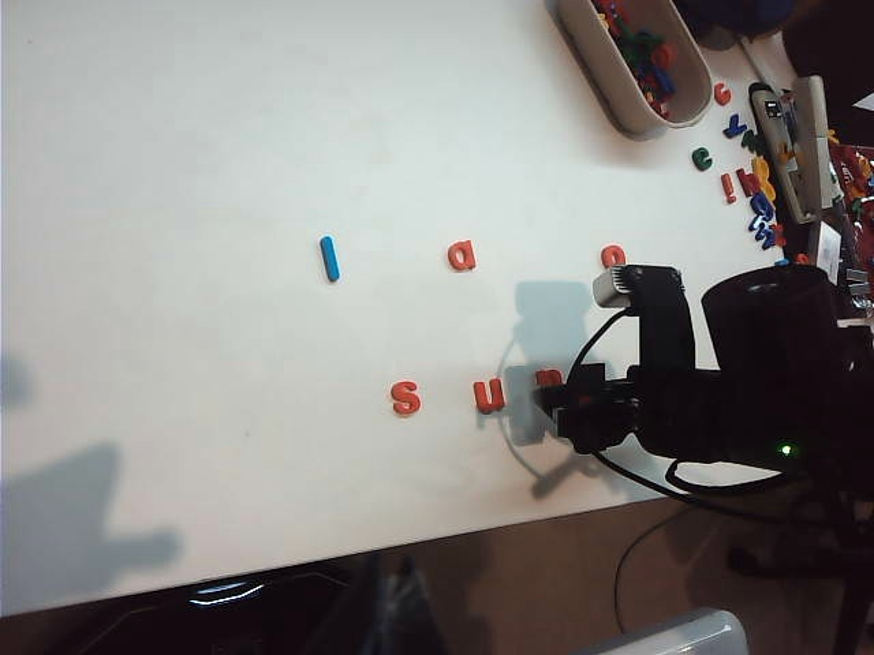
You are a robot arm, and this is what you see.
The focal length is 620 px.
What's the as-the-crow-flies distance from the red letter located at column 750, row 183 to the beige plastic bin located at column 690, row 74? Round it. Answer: 15 cm
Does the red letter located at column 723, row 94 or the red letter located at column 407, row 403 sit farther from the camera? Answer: the red letter located at column 723, row 94
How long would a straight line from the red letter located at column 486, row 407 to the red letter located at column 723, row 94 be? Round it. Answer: 48 cm
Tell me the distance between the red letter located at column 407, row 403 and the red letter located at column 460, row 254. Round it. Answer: 13 cm
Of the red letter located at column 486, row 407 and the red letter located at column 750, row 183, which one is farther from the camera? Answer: the red letter located at column 750, row 183
